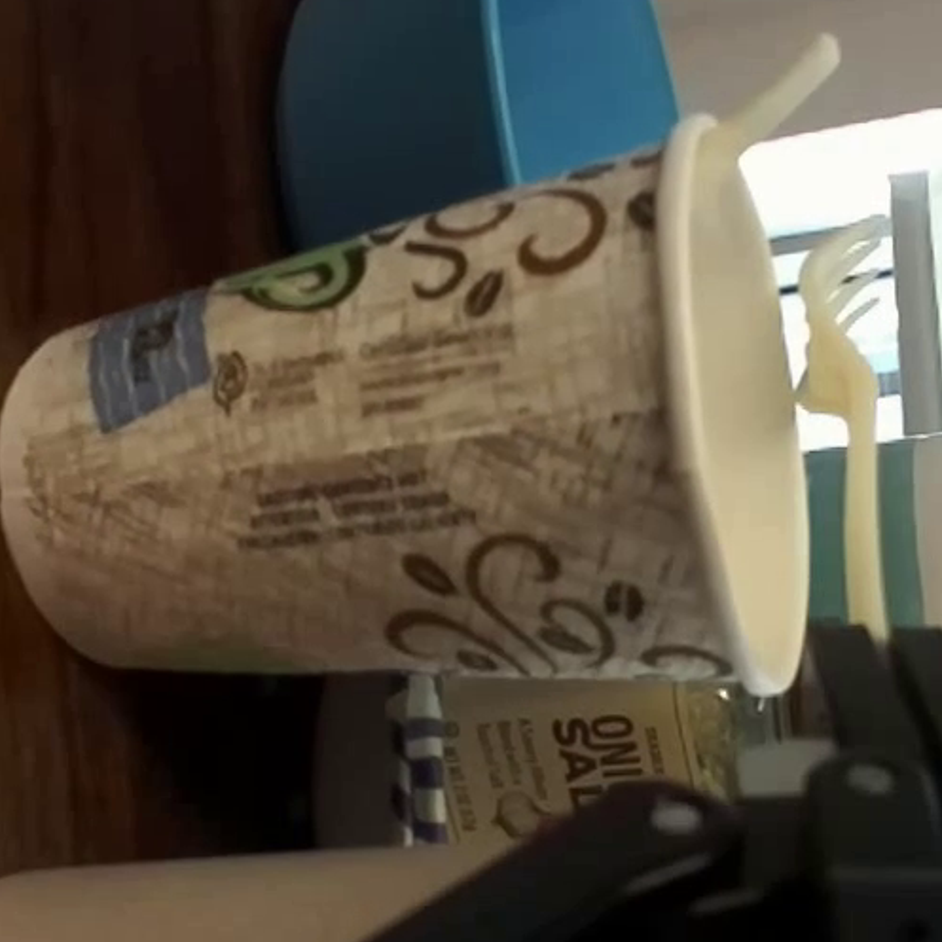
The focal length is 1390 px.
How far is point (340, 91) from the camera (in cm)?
30.6
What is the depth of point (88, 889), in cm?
20.2
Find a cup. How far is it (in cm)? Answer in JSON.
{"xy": [412, 453], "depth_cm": 19.0}
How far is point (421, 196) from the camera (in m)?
0.29
